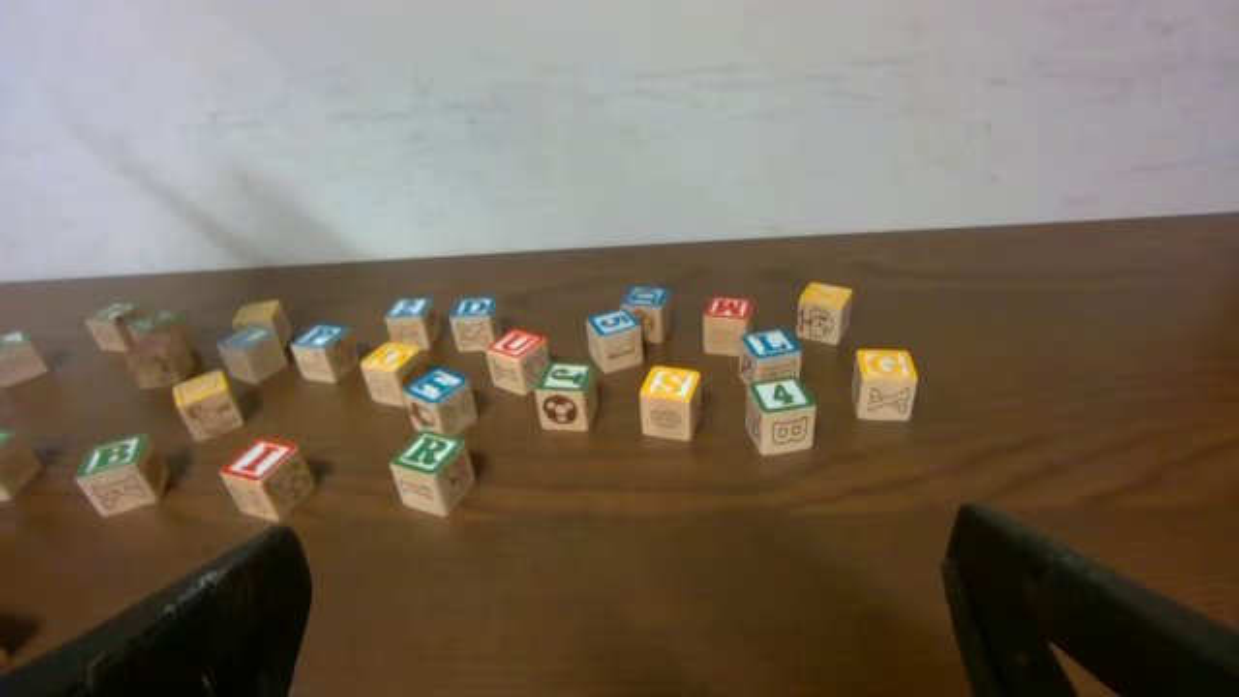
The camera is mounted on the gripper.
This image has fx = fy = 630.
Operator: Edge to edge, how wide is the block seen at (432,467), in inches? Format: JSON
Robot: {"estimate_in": 1.5}
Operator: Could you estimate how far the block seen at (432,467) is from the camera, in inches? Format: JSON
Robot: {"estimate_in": 12.6}
